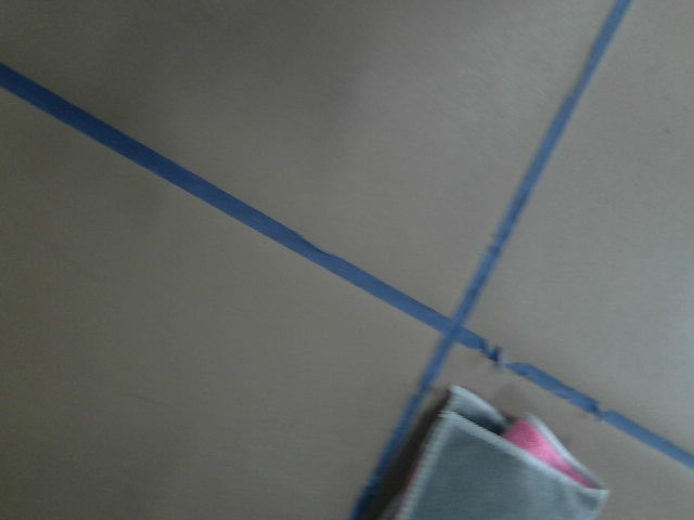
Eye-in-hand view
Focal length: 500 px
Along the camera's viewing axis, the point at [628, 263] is 33.6 centimeters out.
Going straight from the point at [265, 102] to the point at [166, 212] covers 7.5 centimeters.
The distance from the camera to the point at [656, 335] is 35.2 centimeters.
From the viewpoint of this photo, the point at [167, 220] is 25.3 centimeters away.
